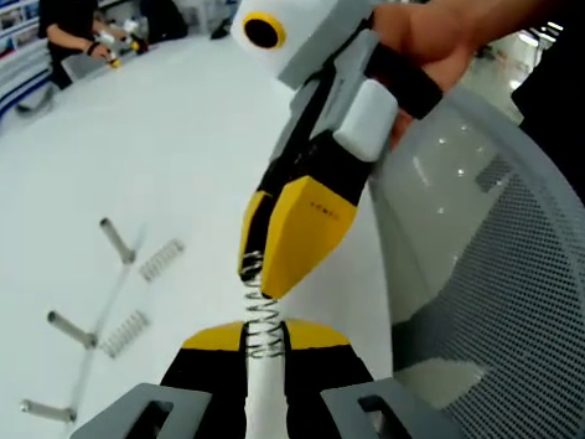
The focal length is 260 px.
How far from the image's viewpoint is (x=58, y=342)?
0.501 ft

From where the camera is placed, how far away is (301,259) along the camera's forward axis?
0.349 ft

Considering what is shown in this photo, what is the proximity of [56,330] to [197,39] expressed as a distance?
5.086ft

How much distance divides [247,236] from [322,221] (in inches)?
1.63

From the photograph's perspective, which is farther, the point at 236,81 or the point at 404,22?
the point at 236,81

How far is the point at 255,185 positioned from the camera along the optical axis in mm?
307

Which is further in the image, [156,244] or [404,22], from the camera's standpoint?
[156,244]

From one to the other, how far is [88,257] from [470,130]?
1.475 ft

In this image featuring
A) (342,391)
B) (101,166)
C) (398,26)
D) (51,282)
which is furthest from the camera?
(101,166)

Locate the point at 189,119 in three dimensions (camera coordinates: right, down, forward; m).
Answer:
(-0.186, -0.181, 0.427)

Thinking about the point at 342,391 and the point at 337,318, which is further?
the point at 337,318

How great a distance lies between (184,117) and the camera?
433 mm

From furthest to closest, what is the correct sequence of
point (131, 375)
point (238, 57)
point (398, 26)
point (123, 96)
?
point (238, 57)
point (123, 96)
point (131, 375)
point (398, 26)

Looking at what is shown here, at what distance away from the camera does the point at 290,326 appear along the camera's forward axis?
10.2 centimetres

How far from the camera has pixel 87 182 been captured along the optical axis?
1.000 feet

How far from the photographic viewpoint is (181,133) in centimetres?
39.1

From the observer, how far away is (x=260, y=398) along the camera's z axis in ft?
0.516

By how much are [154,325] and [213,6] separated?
292.2cm

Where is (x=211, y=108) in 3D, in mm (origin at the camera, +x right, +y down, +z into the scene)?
(-153, -214, 457)

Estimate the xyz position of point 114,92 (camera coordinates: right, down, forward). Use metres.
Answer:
(-0.526, -0.379, 0.589)

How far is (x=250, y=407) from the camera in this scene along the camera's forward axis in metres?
0.152

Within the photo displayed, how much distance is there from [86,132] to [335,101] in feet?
1.879

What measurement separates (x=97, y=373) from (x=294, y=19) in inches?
11.36
